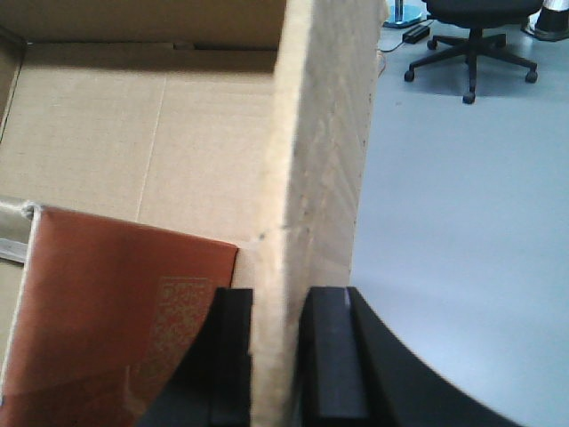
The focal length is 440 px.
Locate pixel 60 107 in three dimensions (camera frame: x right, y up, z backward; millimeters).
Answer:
(-176, 72, -348)

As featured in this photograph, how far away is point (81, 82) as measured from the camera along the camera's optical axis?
0.34 metres

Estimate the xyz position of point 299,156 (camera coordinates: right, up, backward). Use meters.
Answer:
(0.003, 0.010, -0.099)

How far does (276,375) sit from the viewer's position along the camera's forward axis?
87 millimetres

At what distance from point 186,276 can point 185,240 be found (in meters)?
0.02

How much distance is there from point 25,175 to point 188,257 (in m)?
0.25

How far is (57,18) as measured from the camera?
362 millimetres

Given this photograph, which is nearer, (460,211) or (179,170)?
(179,170)

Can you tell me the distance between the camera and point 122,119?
0.32 m

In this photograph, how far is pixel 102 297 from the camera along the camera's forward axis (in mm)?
177

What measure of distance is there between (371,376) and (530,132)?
1.60 m

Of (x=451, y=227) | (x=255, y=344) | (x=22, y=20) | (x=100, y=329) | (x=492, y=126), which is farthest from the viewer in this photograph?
(x=492, y=126)

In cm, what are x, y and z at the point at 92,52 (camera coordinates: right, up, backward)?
(-15.5, 11.8, -35.6)

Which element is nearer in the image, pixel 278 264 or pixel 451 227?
pixel 278 264

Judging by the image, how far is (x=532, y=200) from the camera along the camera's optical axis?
4.002 ft

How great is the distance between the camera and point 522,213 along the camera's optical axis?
46.84 inches

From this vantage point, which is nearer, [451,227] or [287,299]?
[287,299]

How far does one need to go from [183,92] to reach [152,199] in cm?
7.9

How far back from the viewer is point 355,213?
9.99 inches

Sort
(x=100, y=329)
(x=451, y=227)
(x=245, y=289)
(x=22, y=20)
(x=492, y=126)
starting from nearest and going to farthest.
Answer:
(x=245, y=289)
(x=100, y=329)
(x=22, y=20)
(x=451, y=227)
(x=492, y=126)

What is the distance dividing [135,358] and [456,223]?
1.05m

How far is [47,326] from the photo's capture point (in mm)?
155

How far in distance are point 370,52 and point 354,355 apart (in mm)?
158
